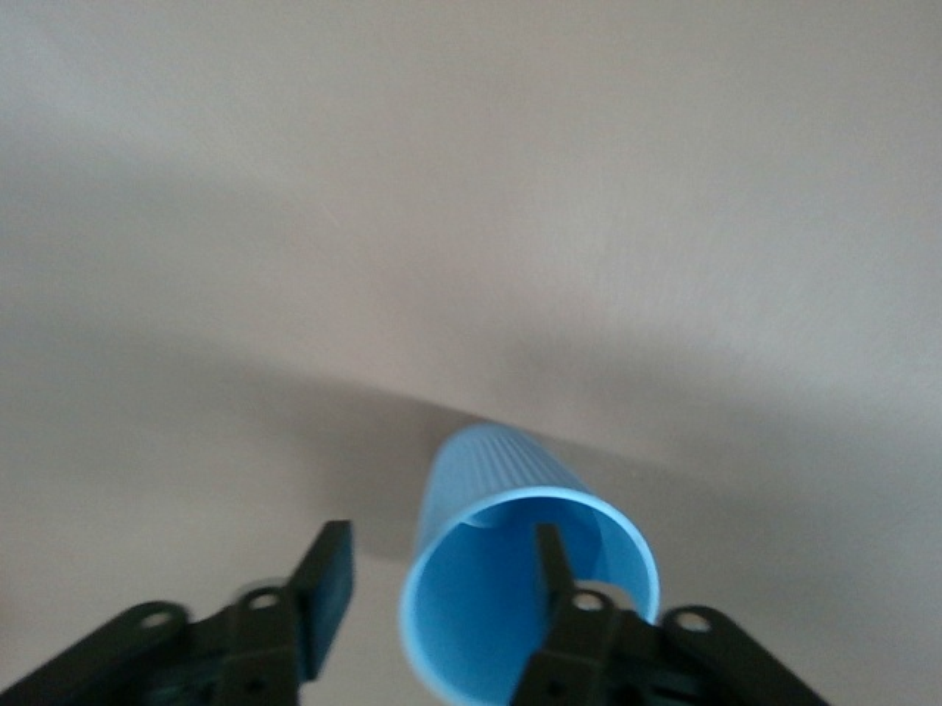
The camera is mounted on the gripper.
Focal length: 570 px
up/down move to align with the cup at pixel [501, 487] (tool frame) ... up by 0.02 m
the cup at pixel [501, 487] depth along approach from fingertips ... 0.01 m
